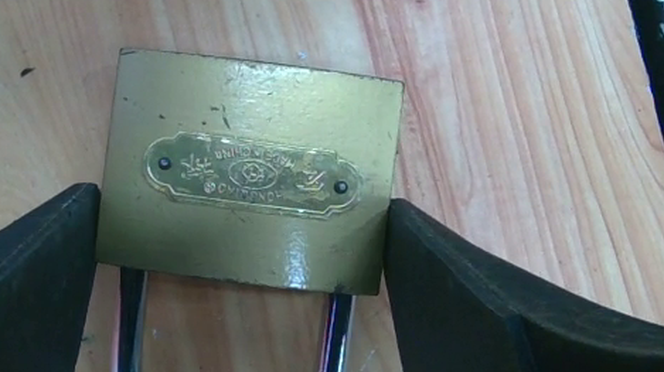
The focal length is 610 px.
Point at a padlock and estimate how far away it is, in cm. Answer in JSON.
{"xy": [252, 154], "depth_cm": 13.8}
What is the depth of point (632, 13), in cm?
15.7
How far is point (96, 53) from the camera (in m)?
0.154
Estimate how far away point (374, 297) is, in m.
0.153
